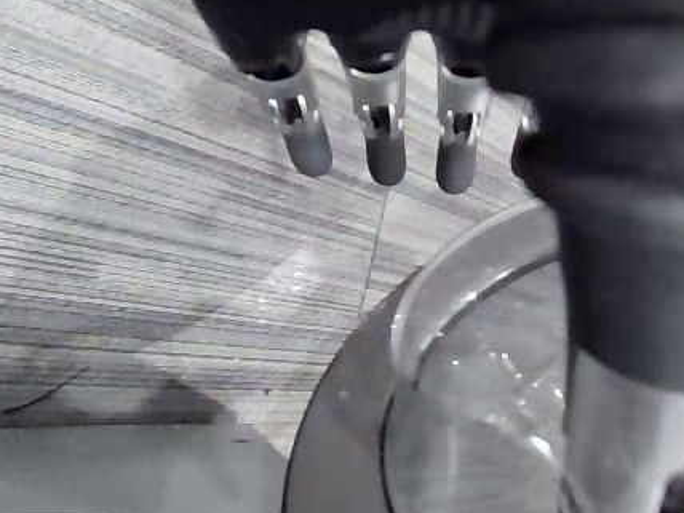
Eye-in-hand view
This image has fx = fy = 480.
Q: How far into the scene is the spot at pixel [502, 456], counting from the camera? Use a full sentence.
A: From where the picture was taken, the spot at pixel [502, 456] is about 7.3 inches away.
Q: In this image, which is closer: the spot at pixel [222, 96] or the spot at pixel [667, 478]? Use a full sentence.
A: In the depth comparison of the spot at pixel [222, 96] and the spot at pixel [667, 478], the closer one is the spot at pixel [667, 478].
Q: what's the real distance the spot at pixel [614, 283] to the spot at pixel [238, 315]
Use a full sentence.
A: A string stretched from the spot at pixel [614, 283] to the spot at pixel [238, 315] would measure 22.2 inches.
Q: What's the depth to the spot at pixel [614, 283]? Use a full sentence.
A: From where the picture was taken, the spot at pixel [614, 283] is about 2.3 inches away.
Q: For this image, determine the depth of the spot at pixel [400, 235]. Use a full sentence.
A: Relative to the camera, the spot at pixel [400, 235] sits at a depth of 27.9 inches.
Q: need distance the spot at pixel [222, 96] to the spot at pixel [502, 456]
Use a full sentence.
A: The vector from the spot at pixel [222, 96] to the spot at pixel [502, 456] has a length of 19.4 inches.
